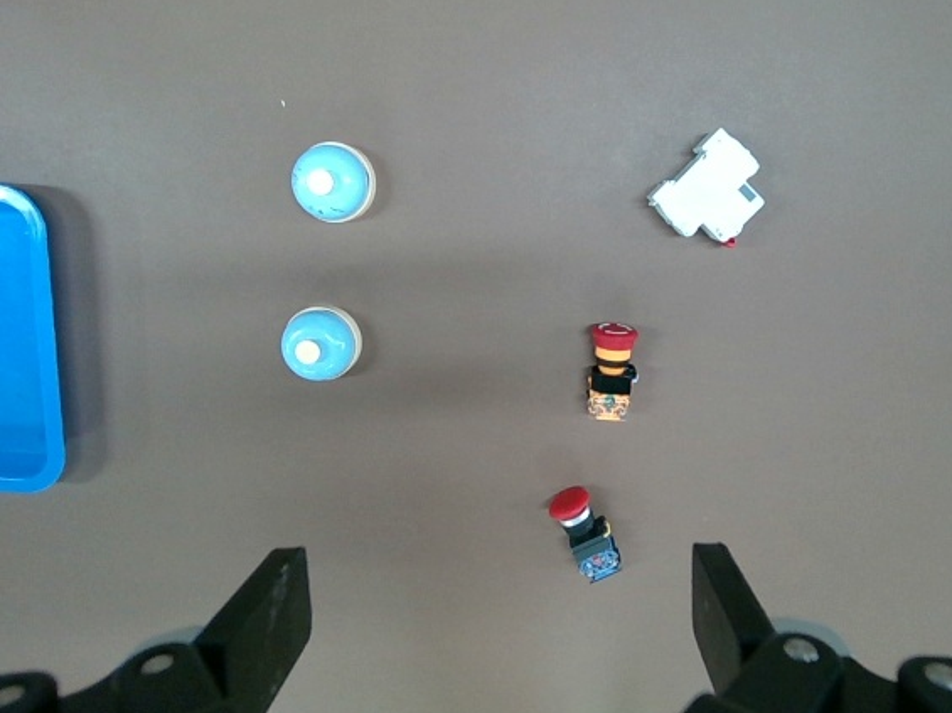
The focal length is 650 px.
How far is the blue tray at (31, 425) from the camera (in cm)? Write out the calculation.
True size ≈ 24.8 cm
Opposite edges: (32, 203), (32, 491)
Size in pixels = 491 - 203 = 288 px
Distance from the camera = focal length · true size / size in pixels = 650 · 24.8 / 288 = 56.0 cm
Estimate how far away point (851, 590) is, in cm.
59.8
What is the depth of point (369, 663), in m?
0.621
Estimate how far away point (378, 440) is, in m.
0.579
